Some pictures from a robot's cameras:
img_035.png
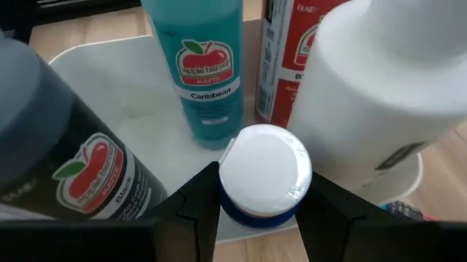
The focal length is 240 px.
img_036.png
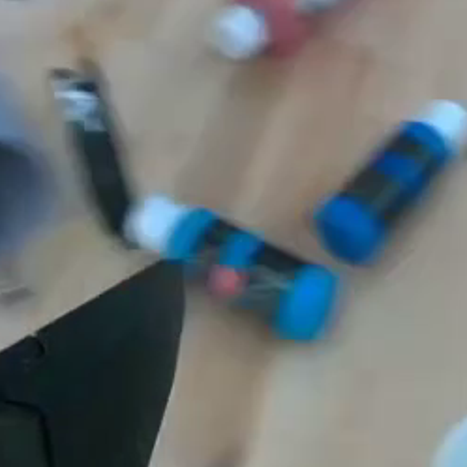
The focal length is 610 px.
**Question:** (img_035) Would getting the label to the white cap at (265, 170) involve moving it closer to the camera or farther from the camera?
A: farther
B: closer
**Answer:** B

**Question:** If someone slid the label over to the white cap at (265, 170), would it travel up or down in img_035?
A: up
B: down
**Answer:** B

